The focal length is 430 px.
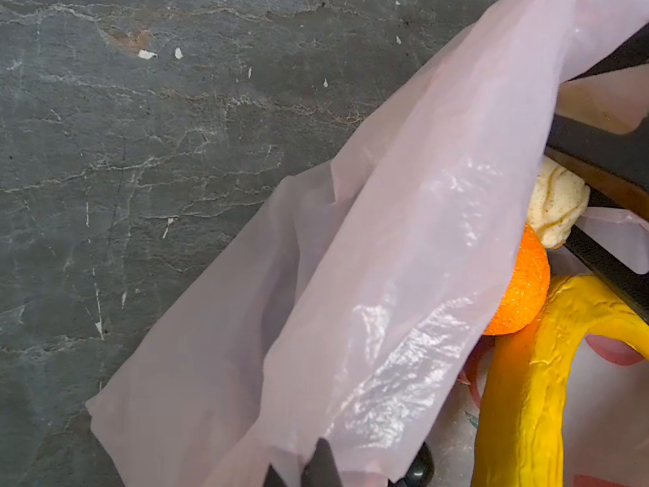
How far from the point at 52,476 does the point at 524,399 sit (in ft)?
0.550

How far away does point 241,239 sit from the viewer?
184mm

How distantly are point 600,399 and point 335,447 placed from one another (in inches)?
7.89

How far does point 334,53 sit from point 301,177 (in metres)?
0.072

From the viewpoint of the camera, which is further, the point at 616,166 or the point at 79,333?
the point at 79,333

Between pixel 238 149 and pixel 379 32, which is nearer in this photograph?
pixel 238 149

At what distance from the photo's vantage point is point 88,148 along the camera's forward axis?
170 mm

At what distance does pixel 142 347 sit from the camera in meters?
0.161

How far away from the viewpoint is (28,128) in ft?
0.536

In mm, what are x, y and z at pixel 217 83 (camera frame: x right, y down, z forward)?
(-50, -70, 198)

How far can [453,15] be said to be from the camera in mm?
267

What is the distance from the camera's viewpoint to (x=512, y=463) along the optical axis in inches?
6.15

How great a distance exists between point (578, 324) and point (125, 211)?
0.196 meters

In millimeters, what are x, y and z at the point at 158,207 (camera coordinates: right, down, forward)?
(-68, -14, 175)

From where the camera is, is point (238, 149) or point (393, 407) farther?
point (238, 149)

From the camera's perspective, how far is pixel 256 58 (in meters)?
0.209

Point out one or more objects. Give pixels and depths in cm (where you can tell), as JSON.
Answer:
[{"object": "bag", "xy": [387, 293]}, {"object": "banana", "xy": [523, 461], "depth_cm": 15.6}, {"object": "tangerine", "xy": [517, 287]}]

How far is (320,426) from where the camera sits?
0.290 ft
